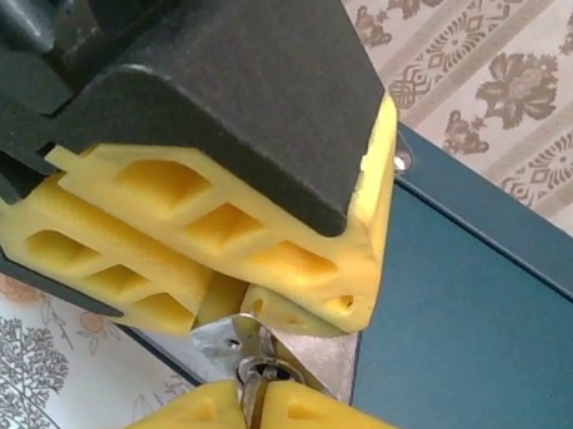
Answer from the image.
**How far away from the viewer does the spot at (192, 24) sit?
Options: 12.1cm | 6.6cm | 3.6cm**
6.6cm

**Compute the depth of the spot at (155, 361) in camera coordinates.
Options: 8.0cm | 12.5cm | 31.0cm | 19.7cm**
31.0cm

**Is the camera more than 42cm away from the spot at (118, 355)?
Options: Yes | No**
No

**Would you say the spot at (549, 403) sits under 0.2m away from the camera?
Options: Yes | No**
Yes

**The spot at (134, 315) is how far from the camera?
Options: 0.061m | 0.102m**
0.102m

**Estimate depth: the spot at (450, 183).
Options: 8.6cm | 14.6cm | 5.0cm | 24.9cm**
14.6cm

